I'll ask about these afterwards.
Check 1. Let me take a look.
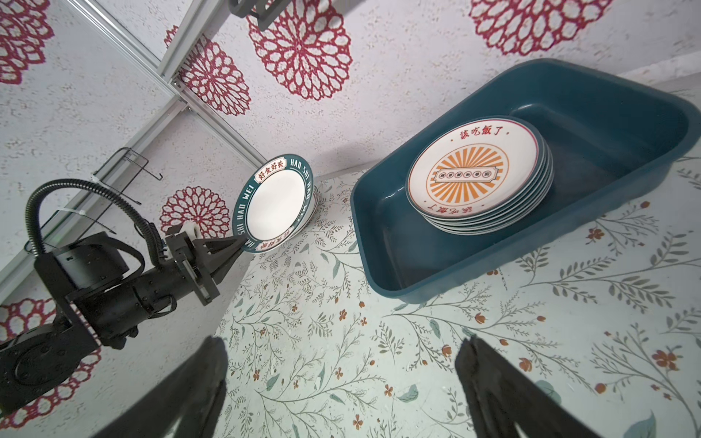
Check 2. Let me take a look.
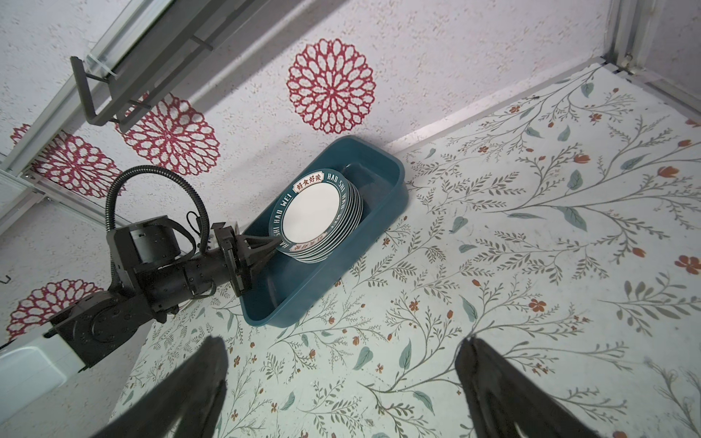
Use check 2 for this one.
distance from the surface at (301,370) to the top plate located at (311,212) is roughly 9.9 inches
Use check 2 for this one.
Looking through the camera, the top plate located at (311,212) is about 19.2 inches away.
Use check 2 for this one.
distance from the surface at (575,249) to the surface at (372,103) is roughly 15.4 inches
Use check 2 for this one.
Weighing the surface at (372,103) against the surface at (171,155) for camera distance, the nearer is the surface at (372,103).
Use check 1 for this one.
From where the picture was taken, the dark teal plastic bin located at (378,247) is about 16.0 inches away.
